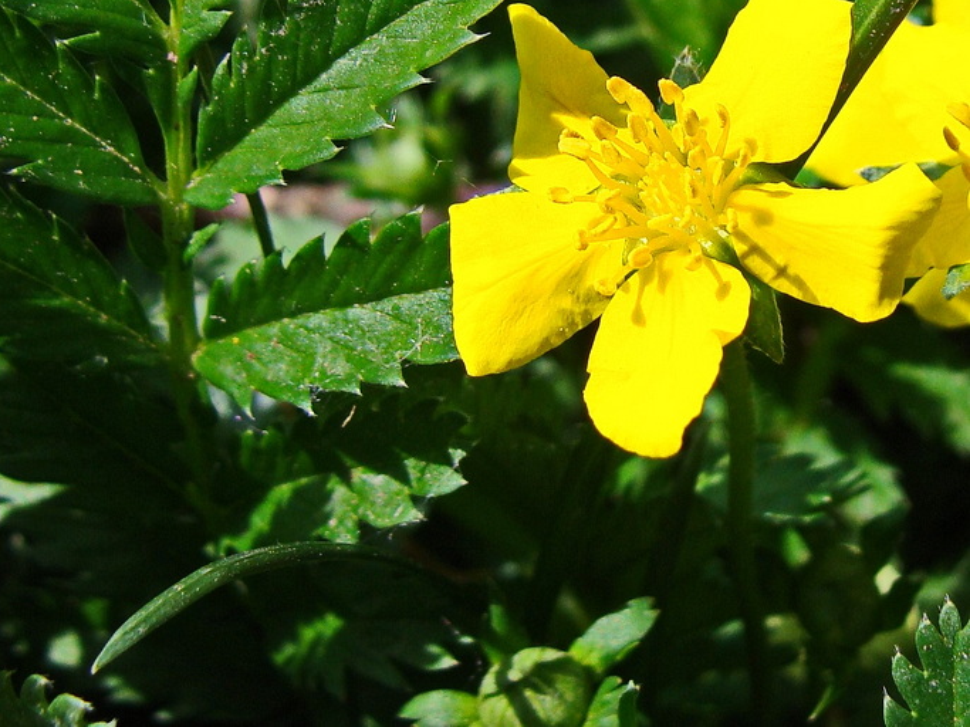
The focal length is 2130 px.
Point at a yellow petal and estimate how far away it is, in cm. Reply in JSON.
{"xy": [835, 239], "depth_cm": 9.2}
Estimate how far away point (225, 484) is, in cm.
10.7
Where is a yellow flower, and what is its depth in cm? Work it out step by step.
Location: (672, 212)
Edge pixels: (459, 348), (847, 46)
Size in the image = √((847 − 459)² + (348 − 46)²) = 492 px
Physical size ≈ 2.2 cm
Depth = focal length × physical size / size in the image = 2130 × 2.2 / 492 = 9.5 cm
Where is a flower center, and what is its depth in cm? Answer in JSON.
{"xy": [656, 178], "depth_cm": 9.8}
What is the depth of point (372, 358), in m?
0.10
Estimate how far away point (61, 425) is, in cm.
10.7
